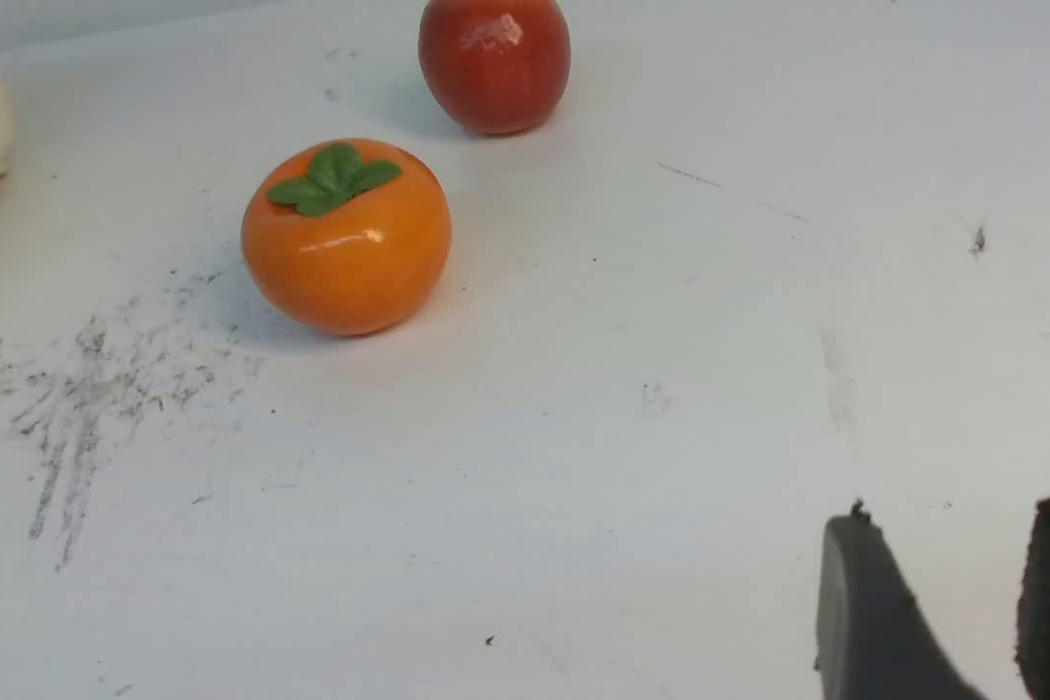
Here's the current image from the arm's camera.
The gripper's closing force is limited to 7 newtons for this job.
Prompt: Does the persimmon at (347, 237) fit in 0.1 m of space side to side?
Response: Yes.

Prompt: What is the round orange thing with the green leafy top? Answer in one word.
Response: Persimmon

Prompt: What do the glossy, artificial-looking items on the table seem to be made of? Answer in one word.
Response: Plastic

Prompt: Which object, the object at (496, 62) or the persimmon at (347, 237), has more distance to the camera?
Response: The object at (496, 62).

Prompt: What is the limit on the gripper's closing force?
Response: 7 newtons

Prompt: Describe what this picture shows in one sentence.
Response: An orange fruit with green leaves on top and a shiny red fruit sit on a scuffed white surface, with dark gripper fingers at the lower right.

